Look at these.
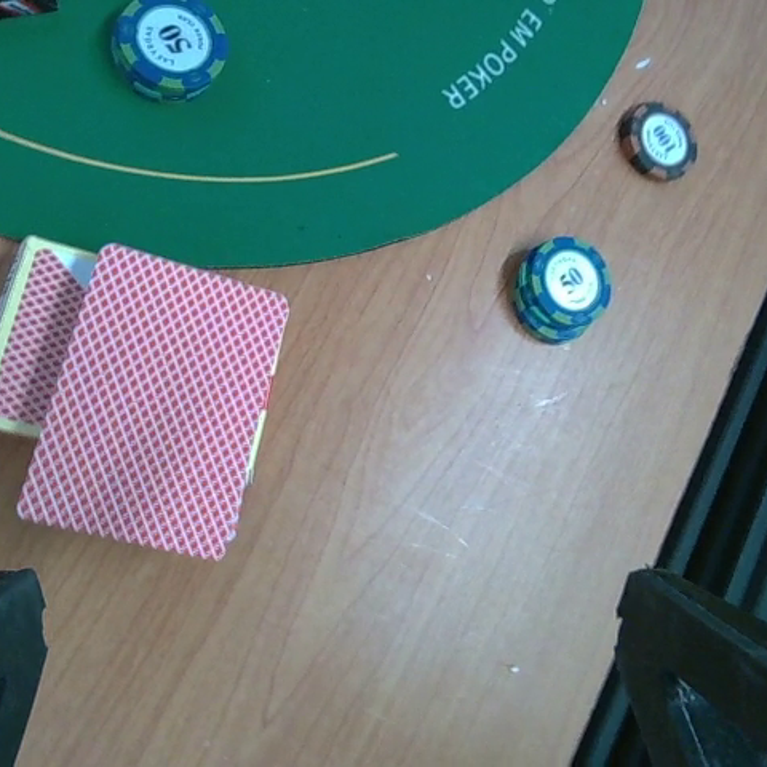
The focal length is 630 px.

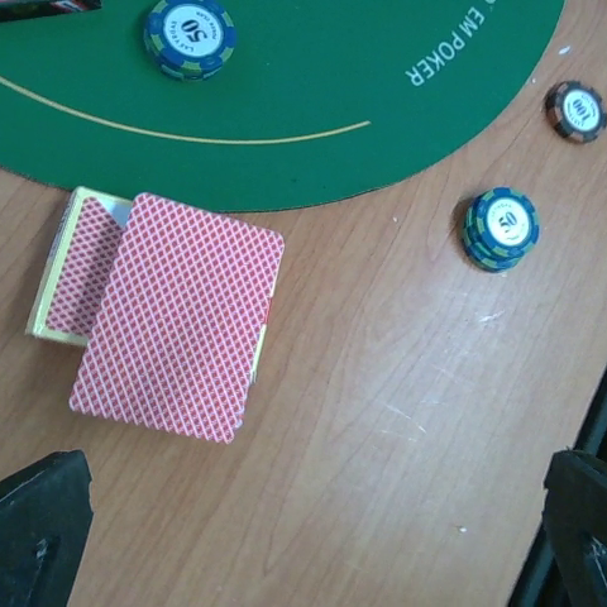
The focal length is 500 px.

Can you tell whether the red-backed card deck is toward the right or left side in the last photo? left
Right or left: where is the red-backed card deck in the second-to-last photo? left
